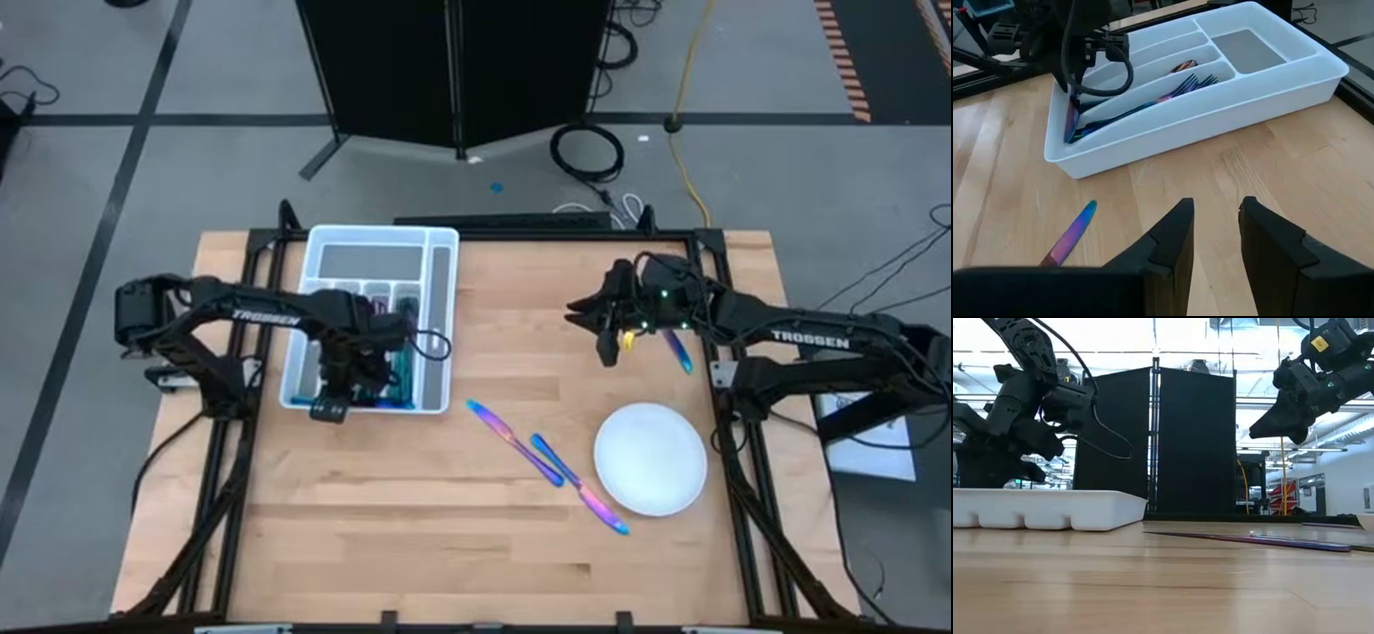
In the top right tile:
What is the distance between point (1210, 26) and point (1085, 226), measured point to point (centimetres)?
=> 43.4
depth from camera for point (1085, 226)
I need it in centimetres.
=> 32.2
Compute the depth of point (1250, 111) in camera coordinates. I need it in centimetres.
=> 34.5
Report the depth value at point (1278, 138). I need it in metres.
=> 0.345
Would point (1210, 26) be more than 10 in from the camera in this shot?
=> yes
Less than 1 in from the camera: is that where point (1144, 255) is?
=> no
